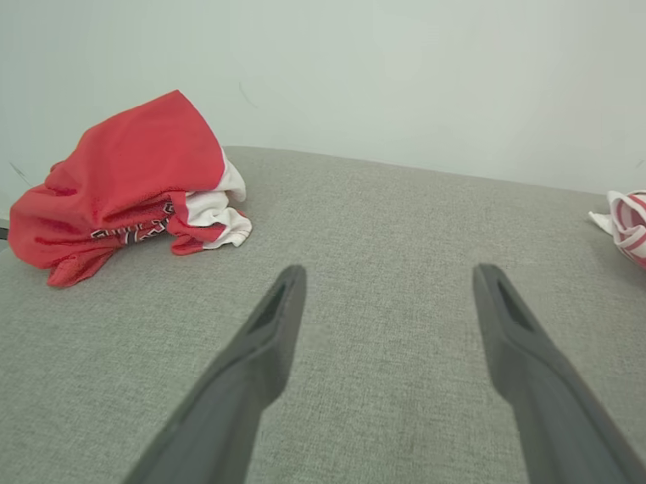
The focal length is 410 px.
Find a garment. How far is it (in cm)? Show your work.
Pixel: (148, 181)
Endpoints: (10, 215), (230, 162)
Size in pixels = sqrt((230 - 10)^2 + (215 - 162)^2) = 226 px
Real size: about 15.0 cm
Distance = focal length * real size / size in pixels = 410 * 15.0 / 226 = 27.2 cm
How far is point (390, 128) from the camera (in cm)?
59.1
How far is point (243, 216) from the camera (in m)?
0.326
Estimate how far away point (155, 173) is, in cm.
27.4
